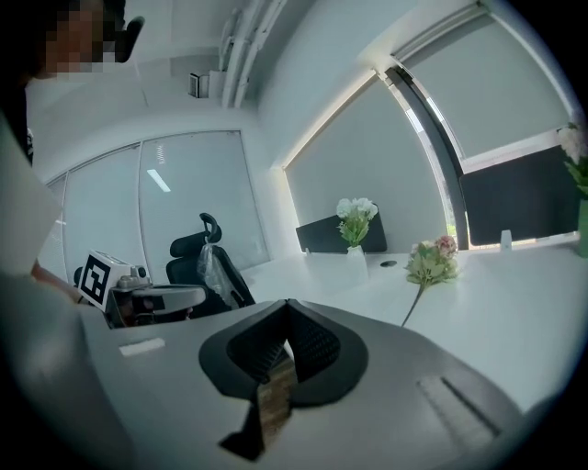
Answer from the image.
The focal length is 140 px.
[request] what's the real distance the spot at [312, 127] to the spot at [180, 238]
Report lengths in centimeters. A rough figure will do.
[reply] About 141 cm.
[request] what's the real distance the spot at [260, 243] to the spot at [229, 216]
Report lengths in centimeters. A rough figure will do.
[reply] About 41 cm.
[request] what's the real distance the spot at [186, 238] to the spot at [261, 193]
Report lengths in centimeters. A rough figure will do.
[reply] About 85 cm.
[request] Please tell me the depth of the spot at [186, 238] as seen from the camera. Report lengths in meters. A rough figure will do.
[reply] Maybe 0.99 m.
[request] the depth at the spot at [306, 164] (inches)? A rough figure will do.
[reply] About 47 in.
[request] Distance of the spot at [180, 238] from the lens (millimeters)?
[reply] 979 mm from the camera.
